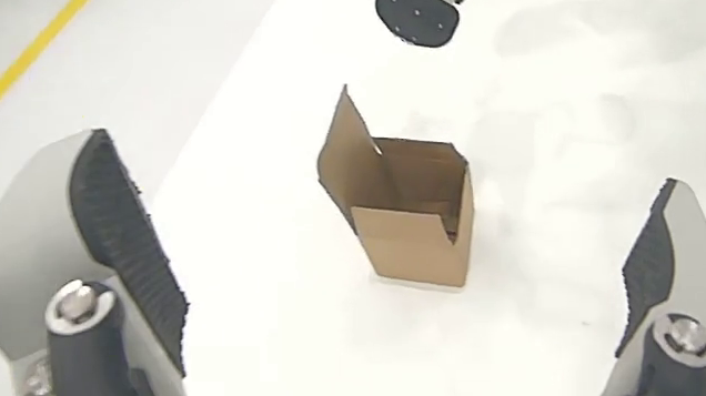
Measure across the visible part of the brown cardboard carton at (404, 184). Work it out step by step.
Real size ~ 10.8 cm
Endpoints: (367, 255), (427, 142)
Size in pixels = sqrt((427 - 367)**2 + (255 - 142)**2) = 128 px
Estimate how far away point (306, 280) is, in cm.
50.3
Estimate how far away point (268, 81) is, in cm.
66.8
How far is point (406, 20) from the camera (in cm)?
35.6
